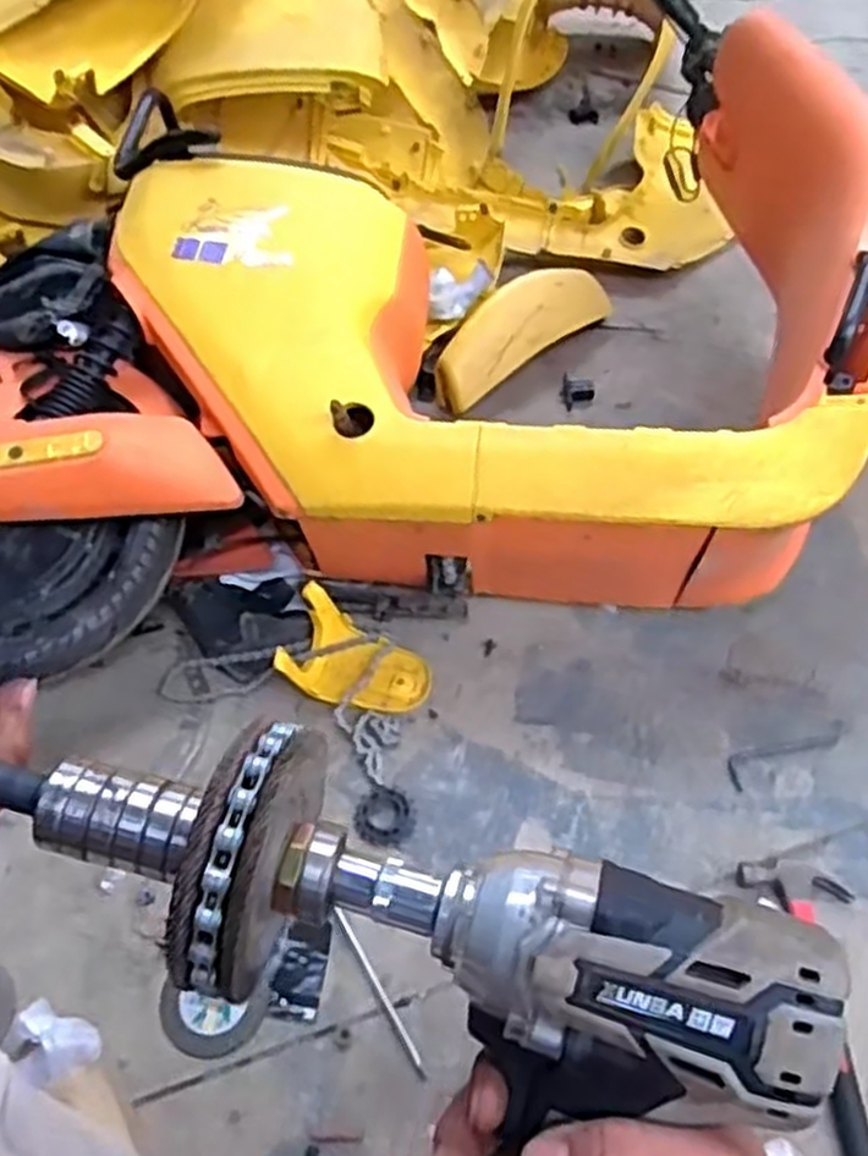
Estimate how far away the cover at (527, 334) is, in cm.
131.1
